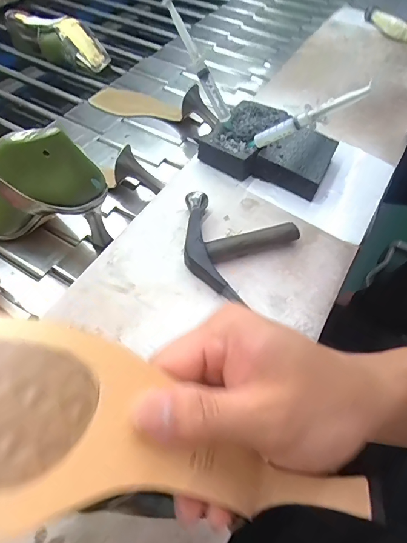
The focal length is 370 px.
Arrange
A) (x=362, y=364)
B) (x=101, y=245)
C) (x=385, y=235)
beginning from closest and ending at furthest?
(x=362, y=364) < (x=101, y=245) < (x=385, y=235)

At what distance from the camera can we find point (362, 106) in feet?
1.972

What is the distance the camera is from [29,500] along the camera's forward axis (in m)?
0.132

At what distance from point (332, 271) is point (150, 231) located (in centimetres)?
21.7

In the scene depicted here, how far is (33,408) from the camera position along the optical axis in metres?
0.144

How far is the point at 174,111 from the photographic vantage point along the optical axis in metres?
0.676

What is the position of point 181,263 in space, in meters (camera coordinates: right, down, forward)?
(-0.025, -0.009, 0.415)

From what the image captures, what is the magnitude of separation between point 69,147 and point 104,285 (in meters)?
0.145

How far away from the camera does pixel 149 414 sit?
0.156m

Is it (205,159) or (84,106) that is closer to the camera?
(205,159)

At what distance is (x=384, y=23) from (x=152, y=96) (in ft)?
1.583

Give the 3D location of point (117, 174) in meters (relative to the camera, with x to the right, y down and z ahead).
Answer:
(-0.121, -0.136, 0.526)

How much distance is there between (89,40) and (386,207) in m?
0.882

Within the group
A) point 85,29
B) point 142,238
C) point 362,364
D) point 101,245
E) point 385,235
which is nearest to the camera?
point 362,364

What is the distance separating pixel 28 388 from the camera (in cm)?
14.6

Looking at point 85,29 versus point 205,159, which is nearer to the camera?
point 205,159

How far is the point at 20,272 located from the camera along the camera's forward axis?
0.477m

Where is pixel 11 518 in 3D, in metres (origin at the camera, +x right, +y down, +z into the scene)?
(-0.066, 0.084, 0.127)

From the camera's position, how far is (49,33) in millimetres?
738

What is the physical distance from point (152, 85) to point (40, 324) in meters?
0.704

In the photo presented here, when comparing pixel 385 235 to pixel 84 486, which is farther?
pixel 385 235

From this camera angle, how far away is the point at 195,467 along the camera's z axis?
0.564 ft

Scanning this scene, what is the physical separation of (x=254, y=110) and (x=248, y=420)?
48.4 cm
